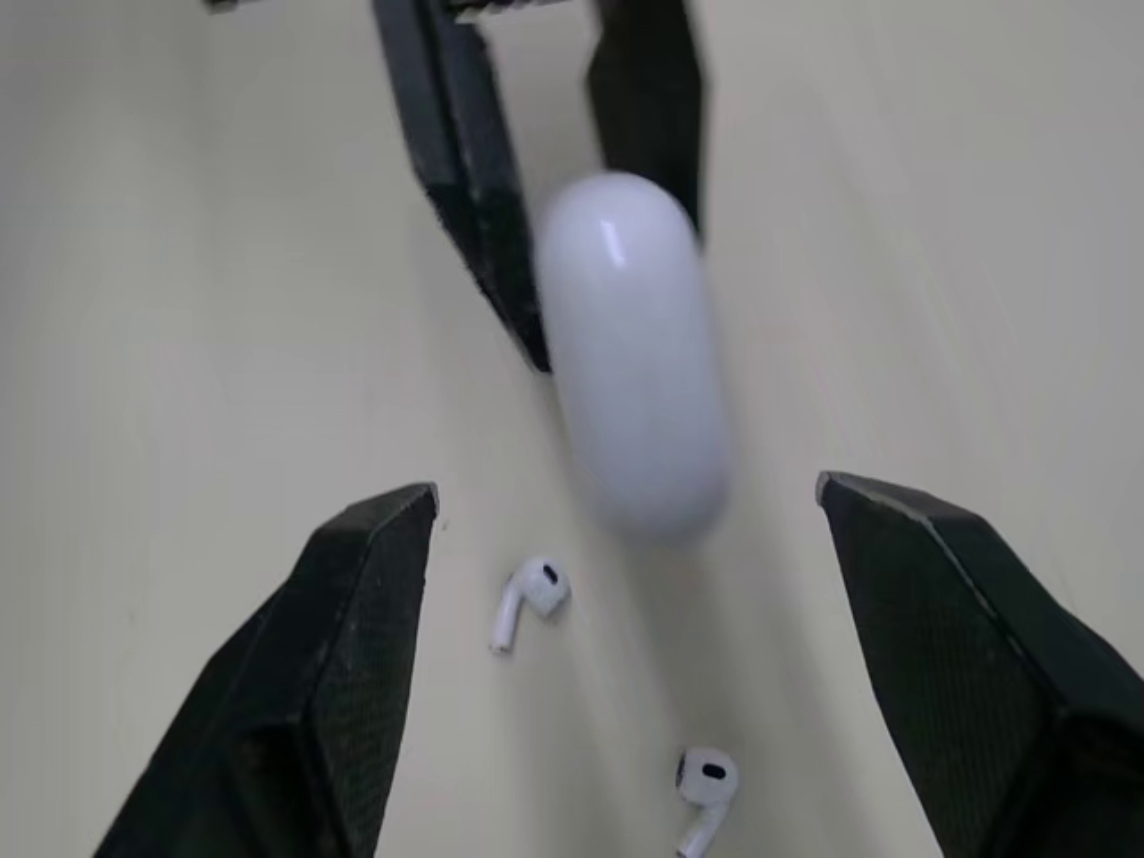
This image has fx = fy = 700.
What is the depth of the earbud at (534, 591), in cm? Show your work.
Physical span ≈ 2.5 cm
Opposite edges: (492, 634), (558, 568)
Apparent span = √((558 − 492)² + (634 − 568)²) = 93 px
Depth = focal length × physical span / apparent span = 700 × 2.5 / 93 = 18.8 cm
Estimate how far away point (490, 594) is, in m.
0.189
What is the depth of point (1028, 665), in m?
0.060
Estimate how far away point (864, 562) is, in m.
0.090
